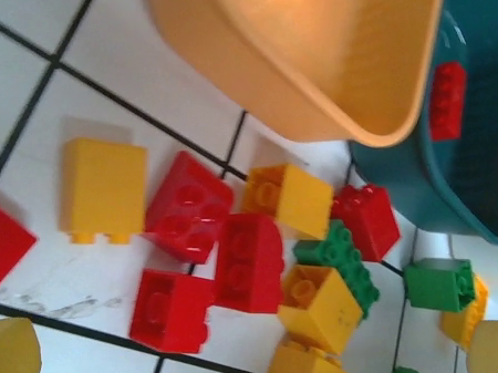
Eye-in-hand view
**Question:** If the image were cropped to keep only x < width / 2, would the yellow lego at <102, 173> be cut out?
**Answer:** no

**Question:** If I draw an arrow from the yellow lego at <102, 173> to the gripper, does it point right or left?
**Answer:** right

